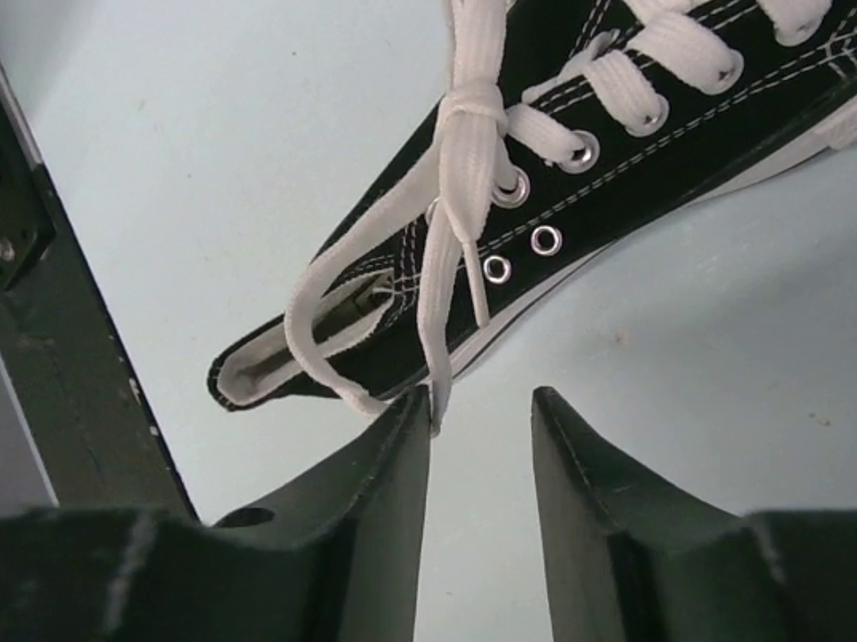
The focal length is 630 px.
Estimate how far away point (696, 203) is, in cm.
18.0
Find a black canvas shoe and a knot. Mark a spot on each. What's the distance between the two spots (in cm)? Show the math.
Black canvas shoe: pixel (666, 74), depth ≈ 12.6 cm
Knot: pixel (479, 98), depth ≈ 13.0 cm
Gap across the image ≈ 3.8 cm
Depth gap = 13.0 - 12.6 = 0.4 cm
Distance = √(gap across the image² + depth gap²) = √(3.8² + 0.4²) = 3.8 cm
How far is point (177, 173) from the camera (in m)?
0.299
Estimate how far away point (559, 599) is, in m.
0.109
